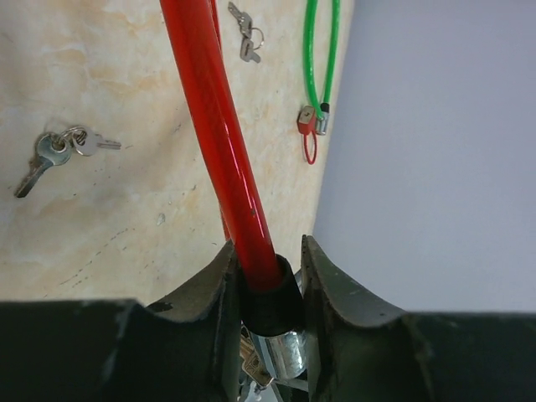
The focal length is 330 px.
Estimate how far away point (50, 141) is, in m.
0.14
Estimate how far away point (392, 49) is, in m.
0.77
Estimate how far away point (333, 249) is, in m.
0.83
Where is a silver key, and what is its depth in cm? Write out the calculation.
Position in the image: (88, 141)
Opposite edges: (89, 155), (99, 134)
Size in pixels = sqrt((99 - 89)^2 + (155 - 134)^2) = 23 px
Physical size ≈ 1.2 cm
Depth = focal length * physical size / size in pixels = 330 * 1.2 / 23 = 17.2 cm
